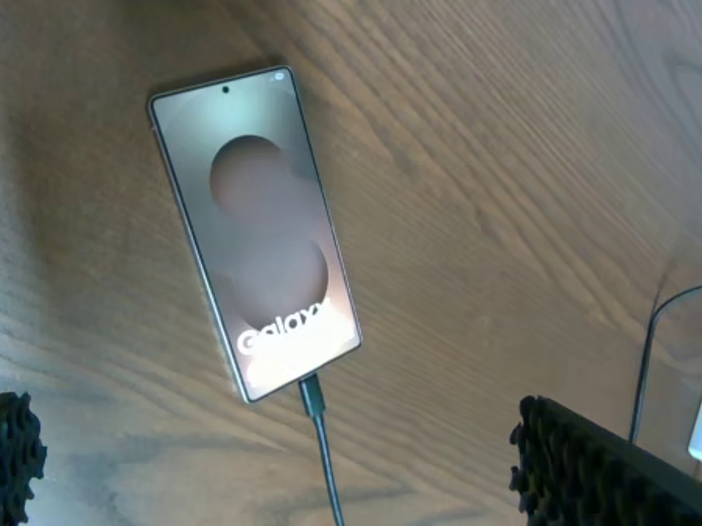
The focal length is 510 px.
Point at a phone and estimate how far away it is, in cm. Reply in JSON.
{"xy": [228, 122], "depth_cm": 24.6}
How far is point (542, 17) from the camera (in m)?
0.368
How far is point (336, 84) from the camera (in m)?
0.286
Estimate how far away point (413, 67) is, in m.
0.312
